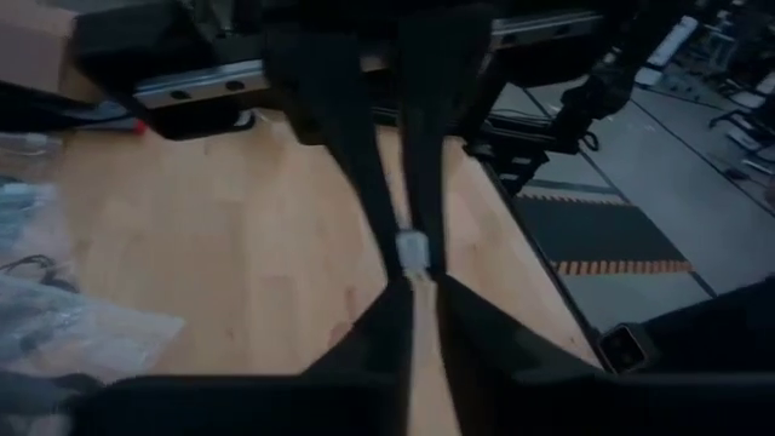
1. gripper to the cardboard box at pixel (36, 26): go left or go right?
Left
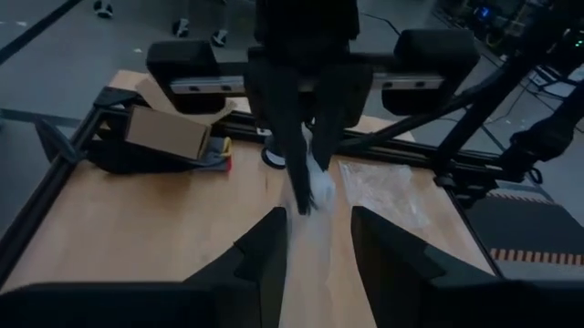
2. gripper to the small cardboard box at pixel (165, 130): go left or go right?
Left
